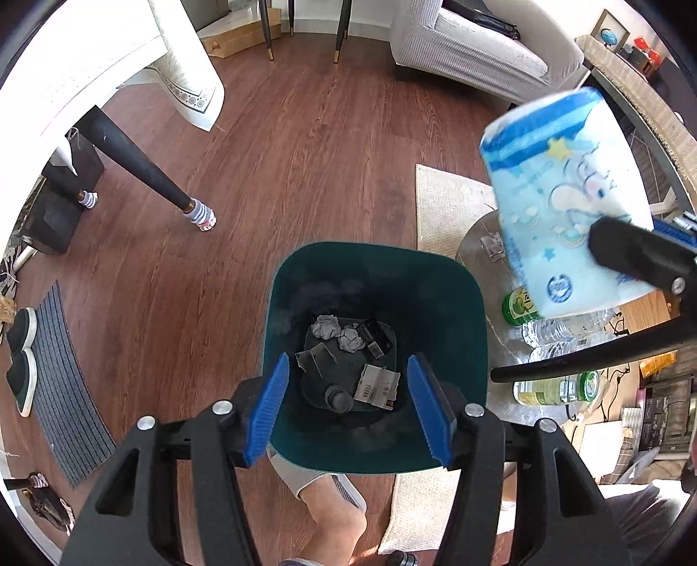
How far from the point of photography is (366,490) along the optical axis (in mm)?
426

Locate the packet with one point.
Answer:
(562, 196)

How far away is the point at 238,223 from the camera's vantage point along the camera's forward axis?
573 mm

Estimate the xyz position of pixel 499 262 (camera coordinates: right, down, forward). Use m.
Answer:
(0.296, -0.050, 0.453)

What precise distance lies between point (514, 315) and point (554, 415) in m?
0.25

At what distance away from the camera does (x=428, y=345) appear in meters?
0.39

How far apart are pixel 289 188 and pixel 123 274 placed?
0.49 metres

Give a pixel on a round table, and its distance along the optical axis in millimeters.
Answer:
(475, 248), 456 millimeters

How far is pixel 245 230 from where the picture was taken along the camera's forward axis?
0.57 meters

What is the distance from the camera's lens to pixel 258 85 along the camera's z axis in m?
0.76

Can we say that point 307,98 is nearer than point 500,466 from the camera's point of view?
No

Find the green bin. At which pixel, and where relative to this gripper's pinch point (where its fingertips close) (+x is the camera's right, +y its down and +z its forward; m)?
(471,331), offset (0.142, 0.014, 0.148)

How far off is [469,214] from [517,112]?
25.66 inches

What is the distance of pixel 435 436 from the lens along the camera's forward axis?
75 mm

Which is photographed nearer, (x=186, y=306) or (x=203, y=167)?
(x=186, y=306)

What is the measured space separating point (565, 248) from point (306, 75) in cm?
112.1

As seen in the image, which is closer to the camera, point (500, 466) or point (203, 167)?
point (500, 466)

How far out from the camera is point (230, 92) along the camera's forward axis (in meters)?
0.74

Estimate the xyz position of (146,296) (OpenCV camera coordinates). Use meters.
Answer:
(-0.465, 0.019, 0.497)

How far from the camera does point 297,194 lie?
610 mm
